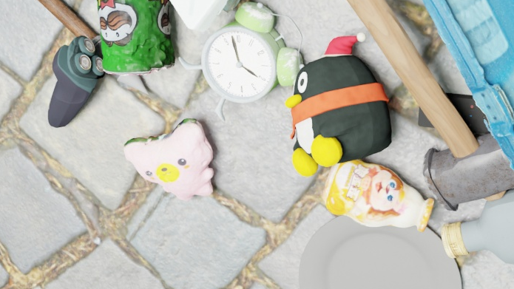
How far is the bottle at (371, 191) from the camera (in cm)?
68.6
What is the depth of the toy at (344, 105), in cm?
65.0
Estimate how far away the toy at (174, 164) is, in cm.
74.1
